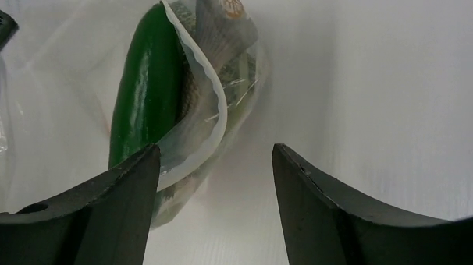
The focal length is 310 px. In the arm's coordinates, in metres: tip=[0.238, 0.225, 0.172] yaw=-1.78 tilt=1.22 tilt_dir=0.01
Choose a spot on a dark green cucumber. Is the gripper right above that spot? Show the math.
Dark green cucumber: pixel (144, 95)
Going straight down, the gripper lands at: (305, 173)
Gap right in the picture ≈ -0.059 m
Gap up in the picture ≈ 0.040 m
Picture right, in the arm's axes = (cos(yaw), sin(yaw)) = (cos(-1.78), sin(-1.78)) = (-0.208, -0.978)
Picture up, in the arm's axes = (-sin(yaw), cos(yaw)) = (0.978, -0.208)
Move = gap right × picture right + gap up × picture up = -0.059 × (-0.208, -0.978) + 0.040 × (0.978, -0.208) = (0.051, 0.049) m
New position = tip + move = (0.238, 0.225) + (0.051, 0.049) = (0.289, 0.274) m
Length of the move = √(0.051² + 0.049²) = 0.071 m
Lined up (within 0.02 m)? 0.071 ≥ 0.02, so no
